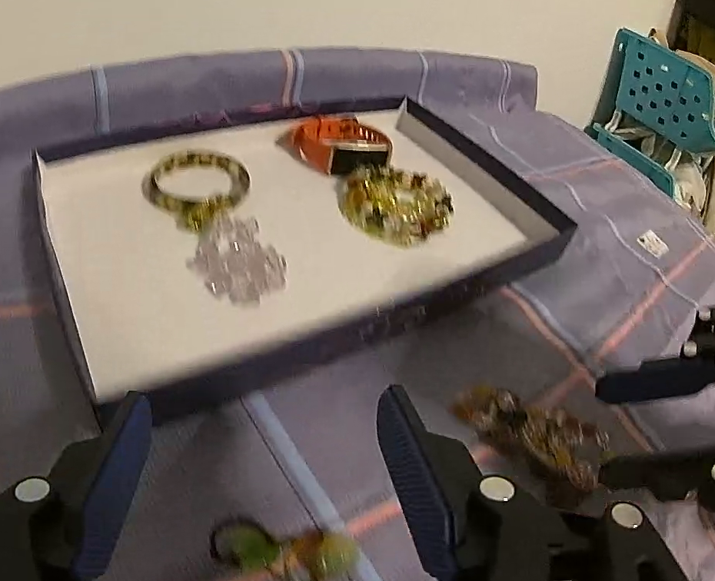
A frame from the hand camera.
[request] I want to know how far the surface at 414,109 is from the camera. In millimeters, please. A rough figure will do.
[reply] 379 millimeters
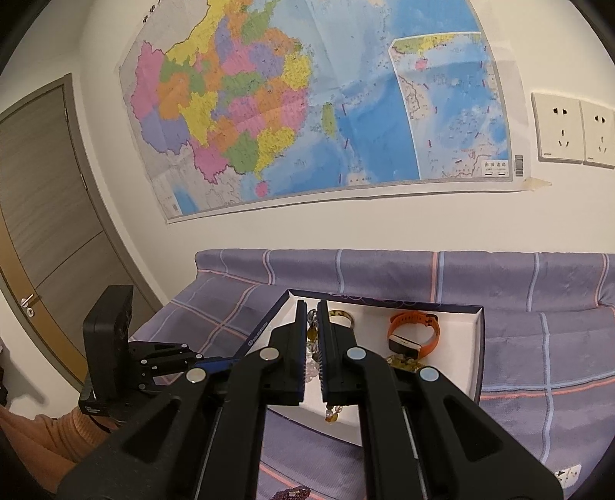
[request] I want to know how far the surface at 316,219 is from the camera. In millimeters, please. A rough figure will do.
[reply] 411 millimeters
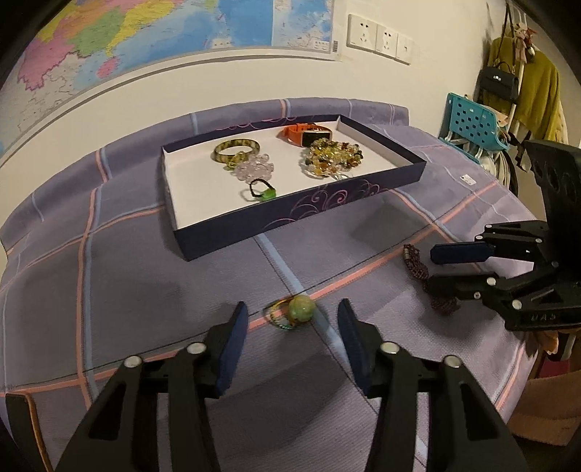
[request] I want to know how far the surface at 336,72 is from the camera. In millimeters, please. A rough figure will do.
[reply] 360 millimeters
